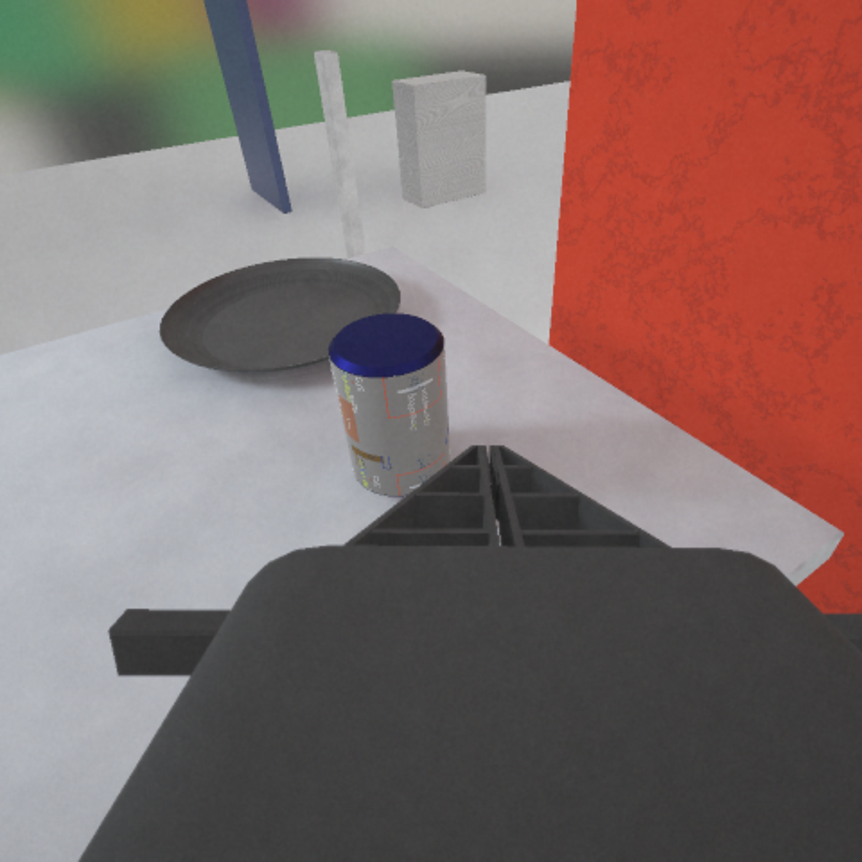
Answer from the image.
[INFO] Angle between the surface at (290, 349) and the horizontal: 0°
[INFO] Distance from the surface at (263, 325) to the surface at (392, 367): 31 cm
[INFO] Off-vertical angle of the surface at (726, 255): 0°
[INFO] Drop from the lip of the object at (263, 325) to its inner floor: 2 cm
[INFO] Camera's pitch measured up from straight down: 50°
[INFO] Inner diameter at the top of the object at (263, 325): 24 cm
